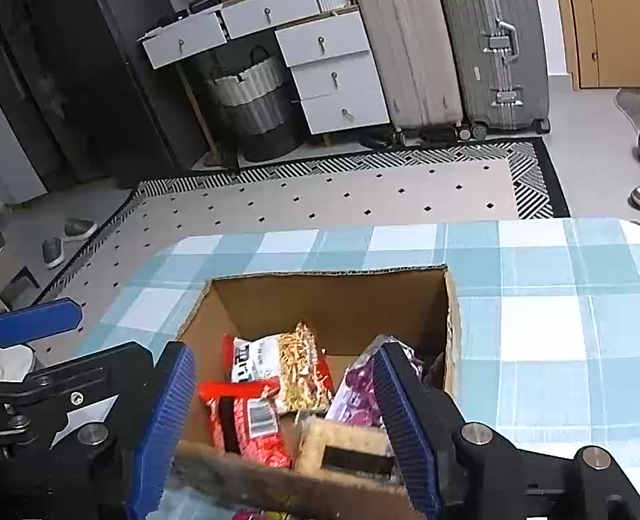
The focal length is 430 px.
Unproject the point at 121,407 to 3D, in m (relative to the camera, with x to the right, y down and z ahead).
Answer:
(-0.044, 0.034, 0.084)

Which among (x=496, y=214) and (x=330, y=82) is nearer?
(x=496, y=214)

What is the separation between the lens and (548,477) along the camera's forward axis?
70 mm

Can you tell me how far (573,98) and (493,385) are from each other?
186.9 centimetres

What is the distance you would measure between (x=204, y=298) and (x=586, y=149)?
4.854ft

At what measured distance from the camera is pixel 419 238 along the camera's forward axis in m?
0.468

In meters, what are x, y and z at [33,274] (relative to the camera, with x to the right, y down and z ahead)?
(-1.353, 0.078, 1.693)

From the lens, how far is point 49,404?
0.110 metres

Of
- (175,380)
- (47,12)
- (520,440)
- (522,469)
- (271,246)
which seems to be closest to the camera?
(522,469)

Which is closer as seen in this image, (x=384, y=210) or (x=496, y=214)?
(x=496, y=214)

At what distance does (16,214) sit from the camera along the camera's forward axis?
2541 millimetres

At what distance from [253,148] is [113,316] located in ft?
4.770

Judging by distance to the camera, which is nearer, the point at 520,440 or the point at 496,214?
the point at 520,440

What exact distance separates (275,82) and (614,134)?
1.415m

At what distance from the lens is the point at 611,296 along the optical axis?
322 millimetres

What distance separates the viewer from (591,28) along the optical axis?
4.799 ft

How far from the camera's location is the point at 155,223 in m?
1.709

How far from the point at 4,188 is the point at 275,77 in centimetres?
236.2

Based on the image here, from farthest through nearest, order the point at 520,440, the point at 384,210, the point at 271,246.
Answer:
1. the point at 384,210
2. the point at 271,246
3. the point at 520,440

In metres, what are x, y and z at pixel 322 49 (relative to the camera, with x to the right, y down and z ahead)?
(0.020, -0.789, 1.467)

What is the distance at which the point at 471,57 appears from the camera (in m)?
1.328

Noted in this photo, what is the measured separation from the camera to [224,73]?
1715 mm

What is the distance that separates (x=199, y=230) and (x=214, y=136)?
2.232ft
